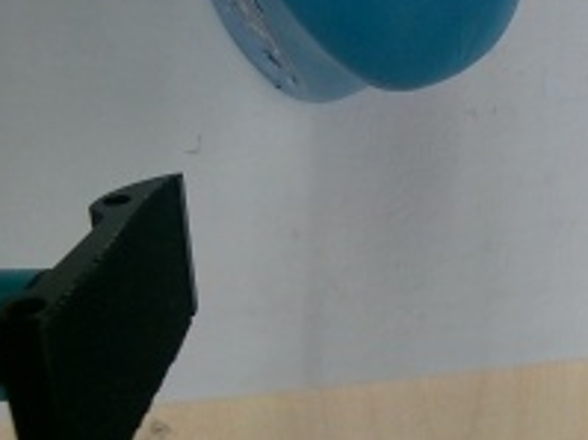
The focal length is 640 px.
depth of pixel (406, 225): 0.271m
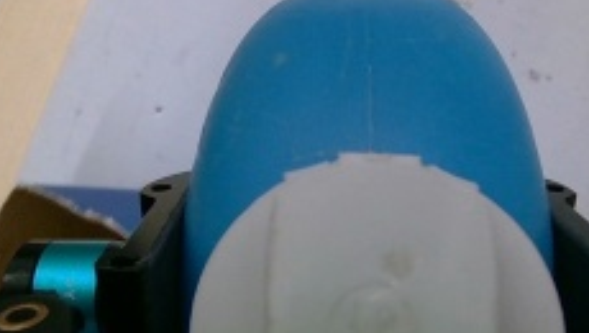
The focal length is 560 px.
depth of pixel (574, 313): 0.081m
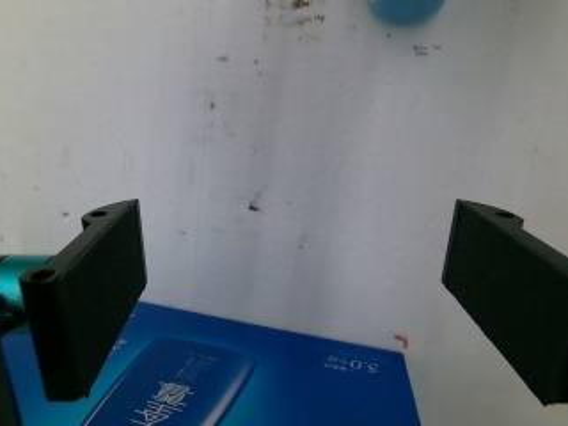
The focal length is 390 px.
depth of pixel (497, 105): 0.236m
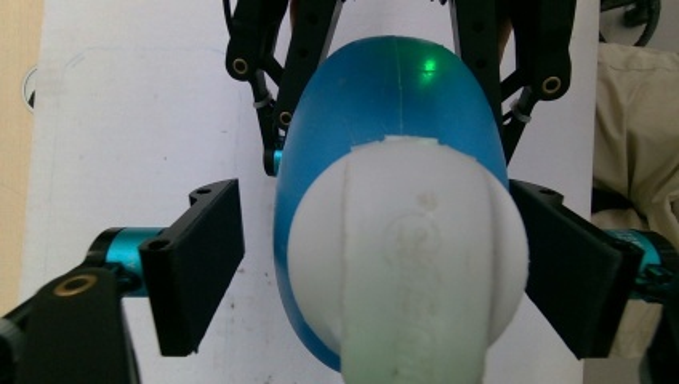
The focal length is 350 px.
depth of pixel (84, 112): 0.325m
